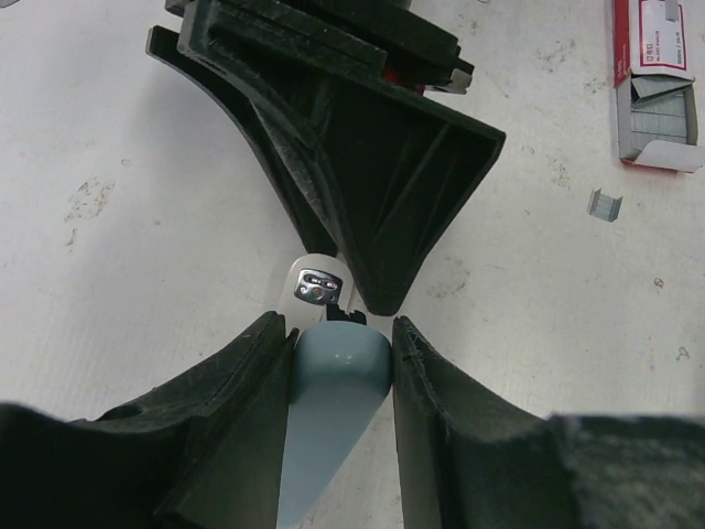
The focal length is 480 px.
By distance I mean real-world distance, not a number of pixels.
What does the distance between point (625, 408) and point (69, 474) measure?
253 mm

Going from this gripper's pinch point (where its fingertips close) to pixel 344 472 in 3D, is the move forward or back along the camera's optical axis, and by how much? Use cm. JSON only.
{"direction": "forward", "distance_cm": 6.9}

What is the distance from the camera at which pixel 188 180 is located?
0.825 feet

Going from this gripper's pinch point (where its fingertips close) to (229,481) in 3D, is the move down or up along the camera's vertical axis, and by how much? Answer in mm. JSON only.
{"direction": "down", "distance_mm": 17}

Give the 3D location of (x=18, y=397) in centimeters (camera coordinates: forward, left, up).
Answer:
(22.0, 15.6, -6.2)

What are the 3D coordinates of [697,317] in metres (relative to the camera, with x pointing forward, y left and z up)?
(0.244, -0.180, -0.028)

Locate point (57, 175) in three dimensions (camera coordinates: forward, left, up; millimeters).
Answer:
(249, 154, 46)

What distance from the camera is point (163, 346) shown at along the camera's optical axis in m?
0.229

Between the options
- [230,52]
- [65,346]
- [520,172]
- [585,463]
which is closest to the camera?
[585,463]

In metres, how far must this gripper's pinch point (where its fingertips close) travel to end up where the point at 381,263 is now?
0.035

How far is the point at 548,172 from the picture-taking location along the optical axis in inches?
10.30

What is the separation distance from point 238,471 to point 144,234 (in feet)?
0.619

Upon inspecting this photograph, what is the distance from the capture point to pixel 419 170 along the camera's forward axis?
0.537 feet

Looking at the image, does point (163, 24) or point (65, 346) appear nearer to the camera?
point (65, 346)

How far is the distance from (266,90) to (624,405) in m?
0.221

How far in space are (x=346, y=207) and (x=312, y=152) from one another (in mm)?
25

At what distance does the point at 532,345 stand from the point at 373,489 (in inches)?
4.09

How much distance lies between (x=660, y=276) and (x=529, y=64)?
0.460 feet

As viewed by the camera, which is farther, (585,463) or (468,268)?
(468,268)

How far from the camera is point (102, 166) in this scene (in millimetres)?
251

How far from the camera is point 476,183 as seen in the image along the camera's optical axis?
6.55 inches

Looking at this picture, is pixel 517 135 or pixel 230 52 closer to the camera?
pixel 230 52

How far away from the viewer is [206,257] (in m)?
0.241

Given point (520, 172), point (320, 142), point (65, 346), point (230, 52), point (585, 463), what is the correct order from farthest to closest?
point (520, 172) → point (65, 346) → point (320, 142) → point (230, 52) → point (585, 463)

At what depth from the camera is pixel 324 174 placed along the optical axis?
0.474 ft

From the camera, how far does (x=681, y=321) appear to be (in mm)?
243

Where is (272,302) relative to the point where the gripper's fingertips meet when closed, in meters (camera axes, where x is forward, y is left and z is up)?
(0.088, 0.035, 0.000)
